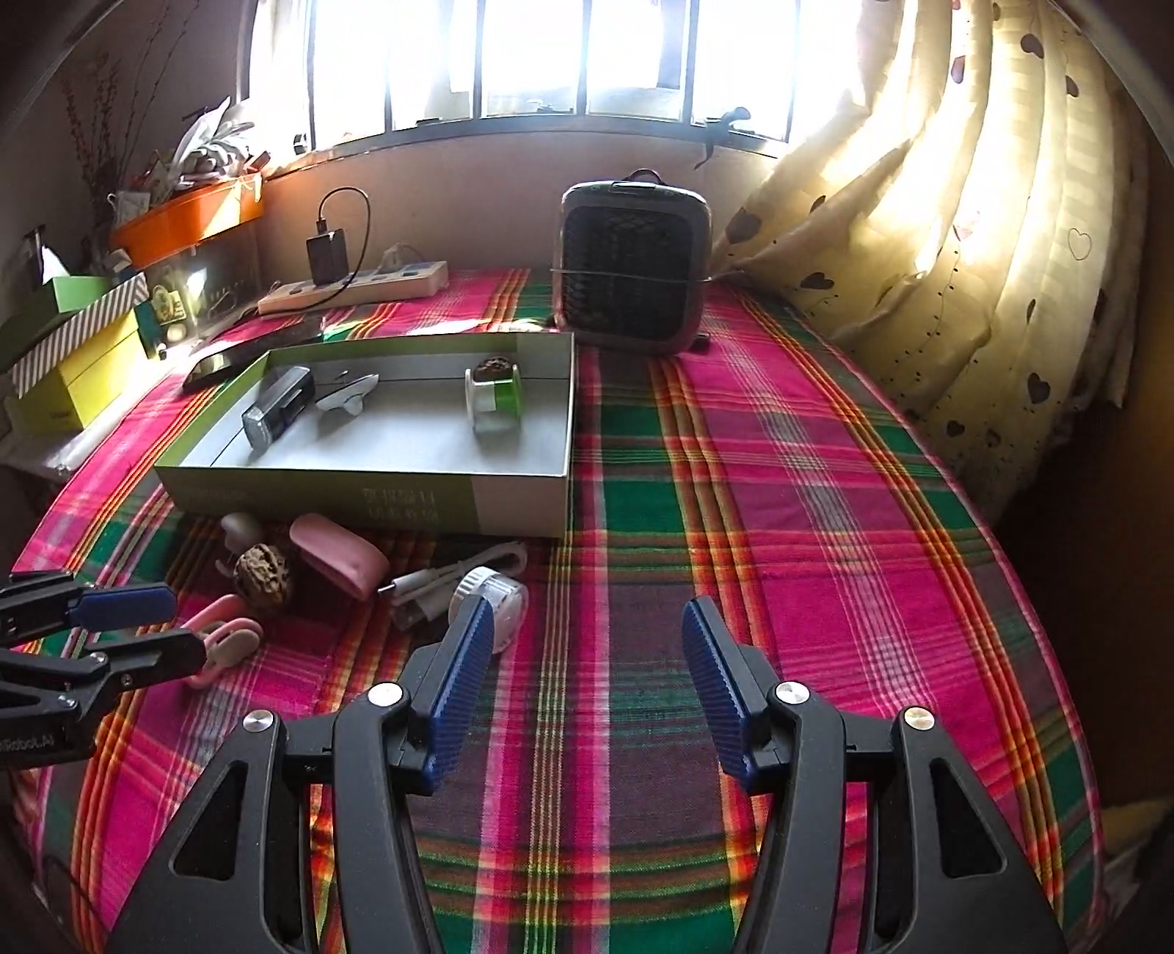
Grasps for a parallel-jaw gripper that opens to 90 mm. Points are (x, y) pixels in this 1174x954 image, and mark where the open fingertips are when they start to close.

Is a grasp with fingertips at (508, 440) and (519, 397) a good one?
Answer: Yes

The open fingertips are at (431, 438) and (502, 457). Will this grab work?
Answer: No

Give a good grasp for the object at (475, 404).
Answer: [[462, 411], [528, 428]]

